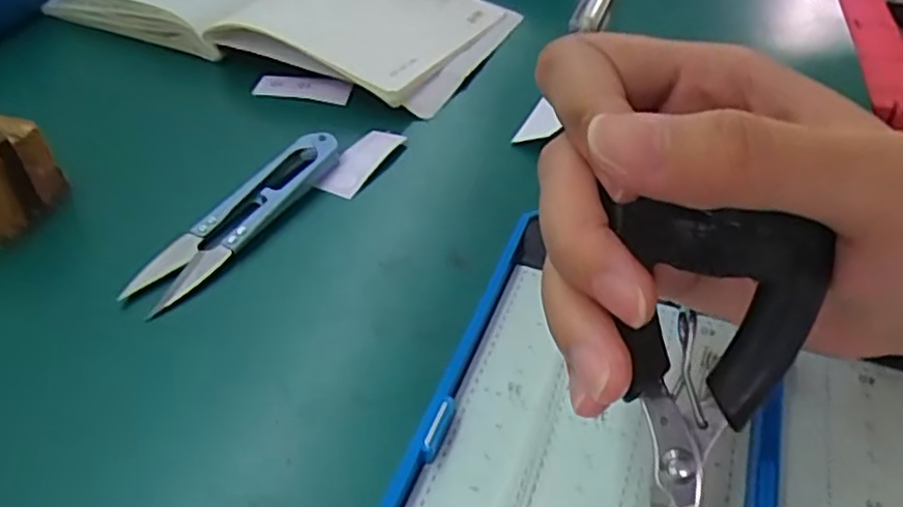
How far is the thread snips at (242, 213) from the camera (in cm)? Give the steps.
Opposite edges: (122, 300), (325, 132)
Real size ≈ 9.9 cm
Size in the image = √((325 - 122)² + (300 - 132)²) = 264 px
Focal length ≈ 690 px
Distance from the camera = focal length × real size / size in the image = 690 × 9.9 / 264 = 25.9 cm
